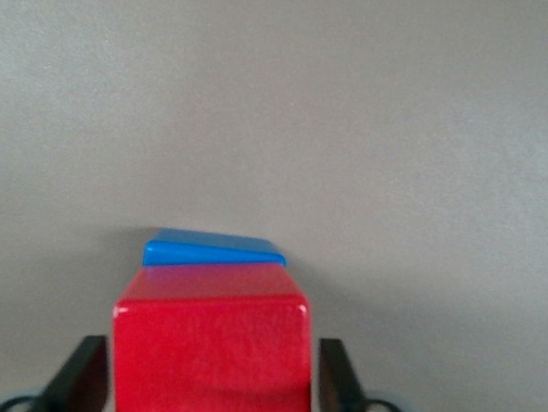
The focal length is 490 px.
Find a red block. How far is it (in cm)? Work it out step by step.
Pixel: (211, 363)
Endpoints: (113, 373), (310, 373)
Span in the image = 310 - 113 = 197 px
True span ≈ 5.0 cm
Depth = focal length × true span / span in the image = 490 × 5.0 / 197 = 12.4 cm
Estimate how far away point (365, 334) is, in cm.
22.0
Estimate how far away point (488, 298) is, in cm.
22.5
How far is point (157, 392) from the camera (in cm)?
12.1
